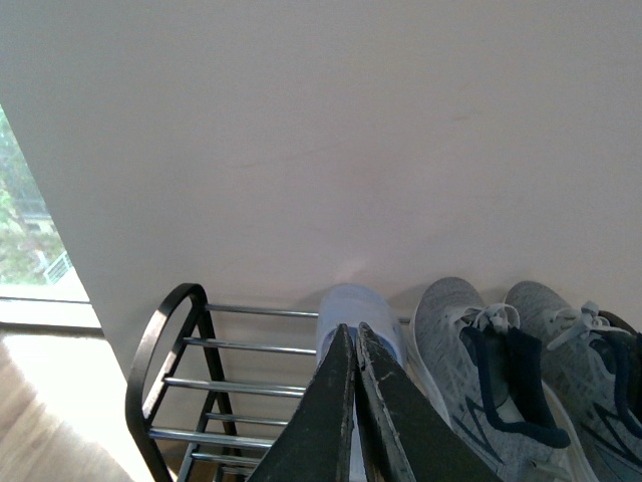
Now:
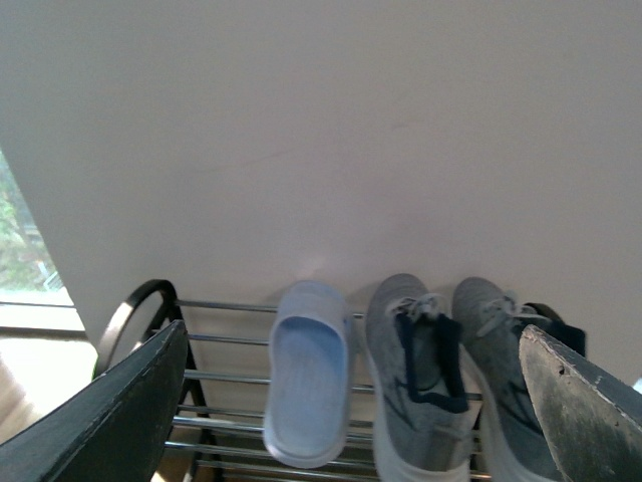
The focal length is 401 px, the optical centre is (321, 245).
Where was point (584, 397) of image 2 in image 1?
on the gripper
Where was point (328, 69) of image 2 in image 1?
[329, 60]
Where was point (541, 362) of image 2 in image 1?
on the gripper
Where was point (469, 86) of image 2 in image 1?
[487, 80]
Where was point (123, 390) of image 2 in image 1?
on the gripper
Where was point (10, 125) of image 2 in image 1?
out of view
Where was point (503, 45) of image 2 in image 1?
[526, 34]
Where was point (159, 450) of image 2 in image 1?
on the gripper
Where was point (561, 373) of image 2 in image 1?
on the gripper
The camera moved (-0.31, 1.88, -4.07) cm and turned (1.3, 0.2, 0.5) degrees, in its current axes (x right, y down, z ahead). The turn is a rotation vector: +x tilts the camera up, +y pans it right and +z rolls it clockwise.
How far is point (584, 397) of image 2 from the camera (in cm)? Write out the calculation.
Match in image 1: it moves with the camera, so can't triangulate
Depth ≈ 7.6 cm
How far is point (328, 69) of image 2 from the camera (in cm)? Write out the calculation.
Match in image 1: (329, 60)
Lens distortion: small
Without the rotation = (329, 60) rotated by (-1.3, -0.2, -0.5) degrees = (326, 71)
Parallax in x = 326 − 328 = -2 px, too small to triangulate
Depth ≈ 43.1 cm
